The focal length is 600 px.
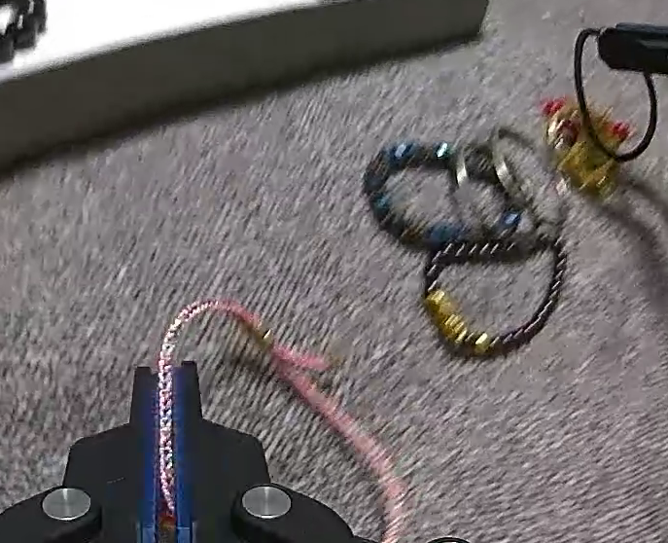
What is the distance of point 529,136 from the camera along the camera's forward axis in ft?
0.846

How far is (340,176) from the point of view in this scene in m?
0.200

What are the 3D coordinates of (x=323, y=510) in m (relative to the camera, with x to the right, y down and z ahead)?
(0.000, 0.033, 0.080)

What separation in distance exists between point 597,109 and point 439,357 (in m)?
0.192

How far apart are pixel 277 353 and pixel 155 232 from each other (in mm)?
50

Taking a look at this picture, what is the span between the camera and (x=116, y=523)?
2.89 inches

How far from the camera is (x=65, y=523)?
6.8 centimetres

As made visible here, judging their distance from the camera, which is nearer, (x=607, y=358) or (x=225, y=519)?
(x=225, y=519)

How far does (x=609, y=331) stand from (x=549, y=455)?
6.2 cm

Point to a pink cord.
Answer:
[166, 405]

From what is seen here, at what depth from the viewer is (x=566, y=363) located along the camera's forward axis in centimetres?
20.0

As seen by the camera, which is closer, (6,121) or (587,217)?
(6,121)

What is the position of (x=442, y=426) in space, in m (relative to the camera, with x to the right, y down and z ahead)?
(0.034, 0.045, 0.174)

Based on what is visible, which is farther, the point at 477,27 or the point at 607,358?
the point at 477,27

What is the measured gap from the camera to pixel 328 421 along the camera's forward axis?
161mm

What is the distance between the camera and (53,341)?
139 millimetres

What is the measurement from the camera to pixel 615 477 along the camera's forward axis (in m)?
0.177

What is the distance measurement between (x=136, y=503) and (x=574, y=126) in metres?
0.259
